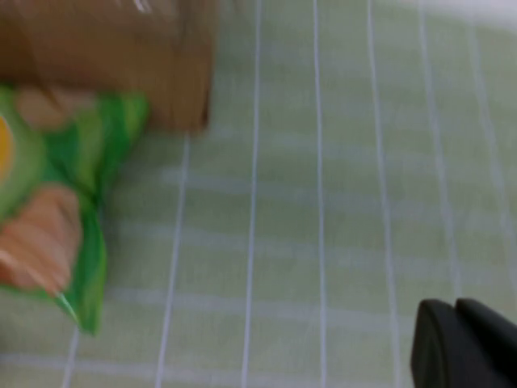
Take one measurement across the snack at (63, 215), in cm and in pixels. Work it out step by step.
Physical span ≈ 11.8 cm
Edges: (56, 301), (74, 91)
Apparent span = √((74 − 56)² + (301 − 91)²) = 211 px
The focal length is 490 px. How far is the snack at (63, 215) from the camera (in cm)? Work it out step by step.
Depth = focal length × physical span ÷ apparent span = 490 × 11.8 ÷ 211 = 27.4 cm
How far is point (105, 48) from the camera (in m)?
0.28
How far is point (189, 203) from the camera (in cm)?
32.4
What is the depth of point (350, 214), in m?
0.35
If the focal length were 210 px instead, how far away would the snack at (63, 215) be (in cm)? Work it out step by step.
Depth = focal length × physical span ÷ apparent span = 210 × 11.8 ÷ 211 = 11.7 cm
